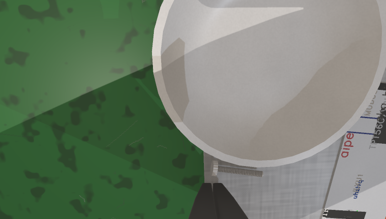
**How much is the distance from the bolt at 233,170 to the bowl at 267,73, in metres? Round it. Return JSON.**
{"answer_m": 0.05}

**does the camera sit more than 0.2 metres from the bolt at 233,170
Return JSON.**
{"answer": false}

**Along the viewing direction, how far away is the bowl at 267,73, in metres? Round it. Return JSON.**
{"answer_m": 0.11}

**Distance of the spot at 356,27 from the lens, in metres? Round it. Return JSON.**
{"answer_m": 0.09}

